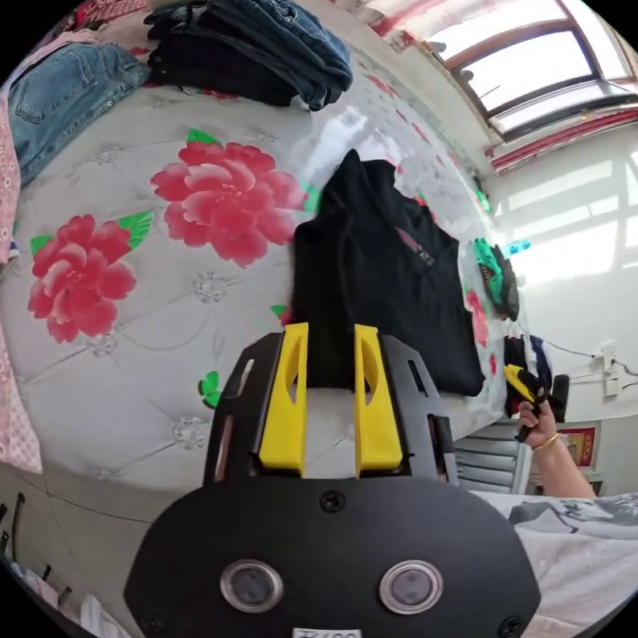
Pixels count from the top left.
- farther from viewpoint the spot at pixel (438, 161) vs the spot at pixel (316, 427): The spot at pixel (438, 161).
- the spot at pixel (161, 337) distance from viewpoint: 18.2 centimeters.
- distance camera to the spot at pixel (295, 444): 6.4 centimeters.
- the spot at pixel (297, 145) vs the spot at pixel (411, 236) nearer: The spot at pixel (297, 145).
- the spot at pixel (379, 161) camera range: 41.6 centimeters.
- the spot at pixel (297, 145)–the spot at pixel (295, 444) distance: 44.6 centimeters.
